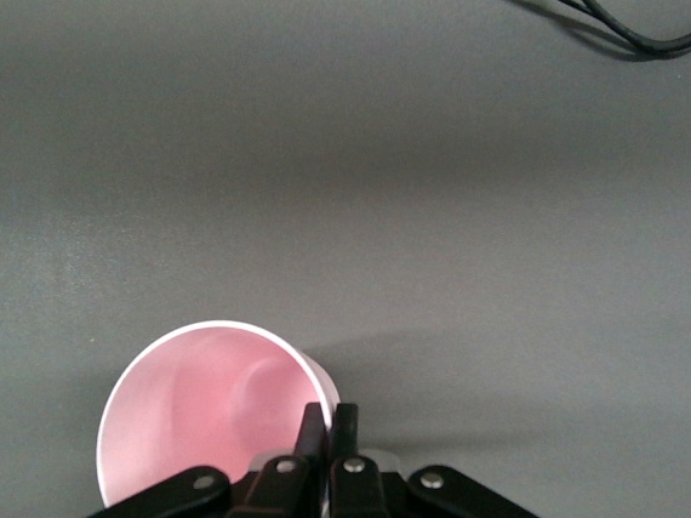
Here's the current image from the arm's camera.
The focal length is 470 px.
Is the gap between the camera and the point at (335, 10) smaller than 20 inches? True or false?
true
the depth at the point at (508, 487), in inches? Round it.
Approximately 9 inches.
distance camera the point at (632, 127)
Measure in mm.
It's roughly 246 millimetres from the lens.
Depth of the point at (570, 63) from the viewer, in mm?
Somewhere near 249 millimetres.
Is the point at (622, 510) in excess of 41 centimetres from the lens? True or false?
false
